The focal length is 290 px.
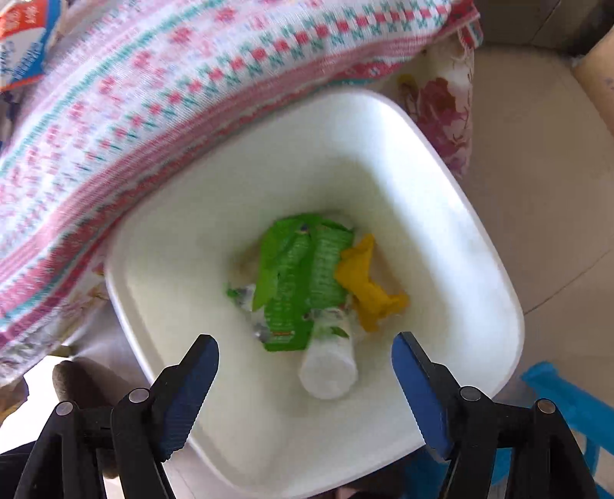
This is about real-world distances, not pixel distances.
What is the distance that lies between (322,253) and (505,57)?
25.34 inches

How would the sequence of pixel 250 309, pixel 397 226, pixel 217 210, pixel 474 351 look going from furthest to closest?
1. pixel 250 309
2. pixel 397 226
3. pixel 217 210
4. pixel 474 351

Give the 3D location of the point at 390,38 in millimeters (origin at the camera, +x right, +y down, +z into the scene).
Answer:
(44, -119, 117)

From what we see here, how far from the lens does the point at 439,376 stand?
6.7 centimetres

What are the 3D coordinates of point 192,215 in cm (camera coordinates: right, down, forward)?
(-8.9, -3.3, 20.5)

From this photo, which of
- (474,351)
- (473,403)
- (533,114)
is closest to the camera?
(473,403)

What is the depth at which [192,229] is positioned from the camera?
0.724ft

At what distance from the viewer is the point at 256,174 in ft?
0.682

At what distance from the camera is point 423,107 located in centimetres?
25.9

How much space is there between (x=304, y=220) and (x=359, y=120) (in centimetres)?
18.8

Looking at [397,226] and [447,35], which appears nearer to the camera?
[447,35]

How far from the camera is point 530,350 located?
0.386 meters

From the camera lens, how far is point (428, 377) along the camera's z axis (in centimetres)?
6.7

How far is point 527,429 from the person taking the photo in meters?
0.044

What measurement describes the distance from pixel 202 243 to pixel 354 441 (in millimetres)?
210

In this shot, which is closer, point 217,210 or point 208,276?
point 217,210

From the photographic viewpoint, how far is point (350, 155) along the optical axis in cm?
22.4

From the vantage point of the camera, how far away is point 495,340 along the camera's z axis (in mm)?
158

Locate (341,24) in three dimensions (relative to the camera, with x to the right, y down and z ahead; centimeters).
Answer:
(1.6, -11.7, 10.7)

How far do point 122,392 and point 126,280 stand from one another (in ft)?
1.394

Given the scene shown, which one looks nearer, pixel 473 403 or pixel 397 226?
pixel 473 403

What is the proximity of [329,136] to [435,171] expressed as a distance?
80mm

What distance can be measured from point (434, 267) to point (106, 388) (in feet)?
1.994
